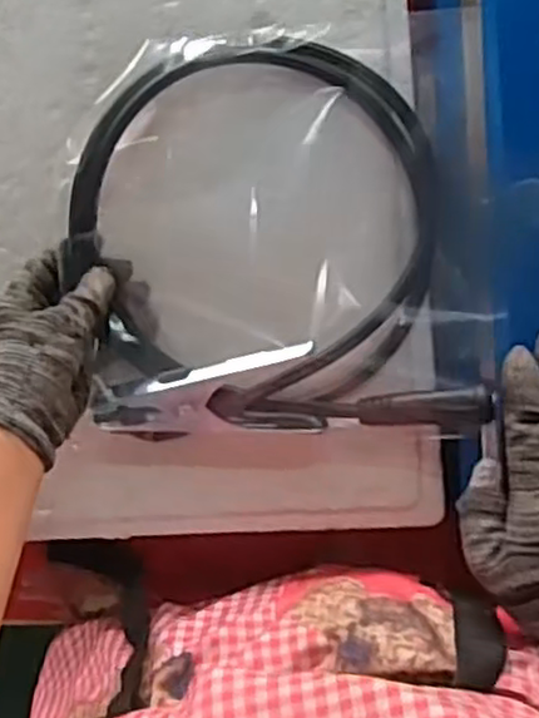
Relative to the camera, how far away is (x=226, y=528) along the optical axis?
1.773 ft

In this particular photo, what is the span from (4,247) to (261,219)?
0.164 metres

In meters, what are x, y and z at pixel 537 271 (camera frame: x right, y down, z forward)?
(0.135, -0.046, 0.450)

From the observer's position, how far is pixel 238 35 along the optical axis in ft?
1.604

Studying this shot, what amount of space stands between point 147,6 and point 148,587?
375 millimetres

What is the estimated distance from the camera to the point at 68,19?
1.625 ft

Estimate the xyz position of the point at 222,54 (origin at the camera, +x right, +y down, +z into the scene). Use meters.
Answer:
(-0.028, -0.179, 0.486)

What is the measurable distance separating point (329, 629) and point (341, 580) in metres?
0.048

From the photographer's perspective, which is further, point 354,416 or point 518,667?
point 354,416

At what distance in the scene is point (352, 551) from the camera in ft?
1.880

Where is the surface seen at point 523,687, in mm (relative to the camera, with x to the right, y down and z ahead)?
(116, 152, 424)

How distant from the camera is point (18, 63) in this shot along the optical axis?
501mm

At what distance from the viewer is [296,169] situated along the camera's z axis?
491mm

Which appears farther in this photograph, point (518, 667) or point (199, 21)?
point (199, 21)

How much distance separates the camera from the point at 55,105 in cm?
50.1

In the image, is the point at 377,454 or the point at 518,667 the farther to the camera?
the point at 377,454

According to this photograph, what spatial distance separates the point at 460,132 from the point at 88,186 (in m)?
0.219

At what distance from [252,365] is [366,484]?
11.3 cm

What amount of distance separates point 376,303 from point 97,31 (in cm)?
23.5

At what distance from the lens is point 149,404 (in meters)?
0.496

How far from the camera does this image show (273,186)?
19.27 inches
